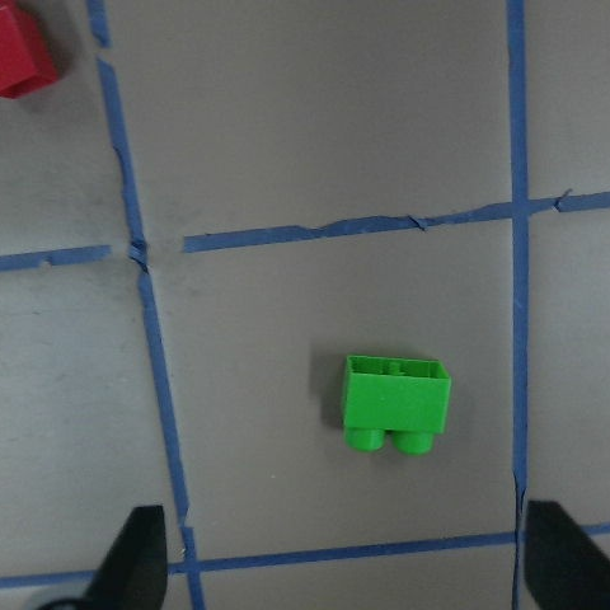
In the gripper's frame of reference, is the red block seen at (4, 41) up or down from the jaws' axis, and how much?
7.1 in up
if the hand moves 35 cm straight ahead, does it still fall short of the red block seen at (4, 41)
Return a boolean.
False
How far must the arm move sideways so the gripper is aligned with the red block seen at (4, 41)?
6.6 in to the left
